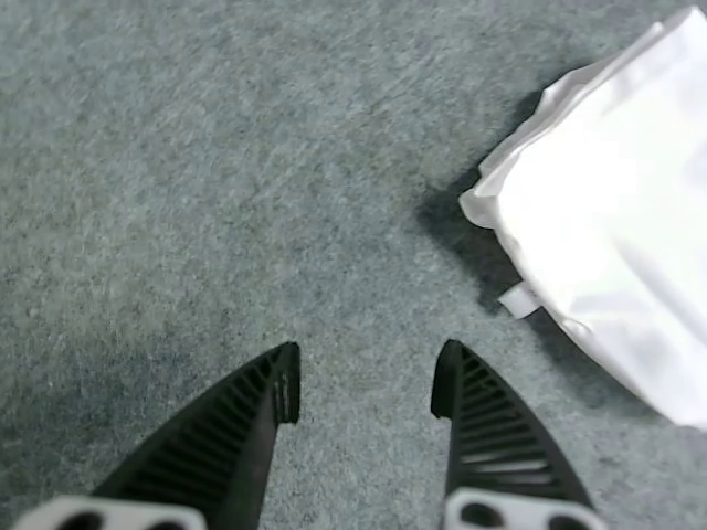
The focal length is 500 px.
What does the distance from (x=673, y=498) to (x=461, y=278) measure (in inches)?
5.74

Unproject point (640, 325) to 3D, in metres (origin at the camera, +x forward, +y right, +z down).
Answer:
(0.229, 0.133, 0.030)

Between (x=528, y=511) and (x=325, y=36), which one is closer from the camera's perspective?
(x=528, y=511)

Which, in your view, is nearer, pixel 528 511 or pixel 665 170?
pixel 528 511

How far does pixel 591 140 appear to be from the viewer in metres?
0.232

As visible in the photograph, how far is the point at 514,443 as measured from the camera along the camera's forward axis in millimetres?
89

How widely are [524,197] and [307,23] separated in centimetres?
15.8

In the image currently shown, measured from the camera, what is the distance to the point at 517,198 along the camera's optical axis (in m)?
0.222

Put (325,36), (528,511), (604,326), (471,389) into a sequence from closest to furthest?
(528,511) < (471,389) < (604,326) < (325,36)

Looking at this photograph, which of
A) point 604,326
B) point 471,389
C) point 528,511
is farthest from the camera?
point 604,326

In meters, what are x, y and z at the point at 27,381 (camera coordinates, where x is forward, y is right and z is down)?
(0.261, -0.166, 0.064)

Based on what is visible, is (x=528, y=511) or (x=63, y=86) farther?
(x=63, y=86)

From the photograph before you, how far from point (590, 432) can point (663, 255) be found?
92mm

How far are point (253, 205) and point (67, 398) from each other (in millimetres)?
137

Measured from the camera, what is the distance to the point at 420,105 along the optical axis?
0.276m

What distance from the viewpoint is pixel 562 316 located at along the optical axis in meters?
0.235

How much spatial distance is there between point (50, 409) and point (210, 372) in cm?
8.4

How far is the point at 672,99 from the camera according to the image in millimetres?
231

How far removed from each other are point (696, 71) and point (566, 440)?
184mm

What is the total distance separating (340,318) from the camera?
261 mm

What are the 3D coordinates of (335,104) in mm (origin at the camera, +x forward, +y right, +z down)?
(277, -6, -85)

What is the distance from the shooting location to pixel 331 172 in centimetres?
27.2

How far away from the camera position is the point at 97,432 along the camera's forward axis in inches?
10.06
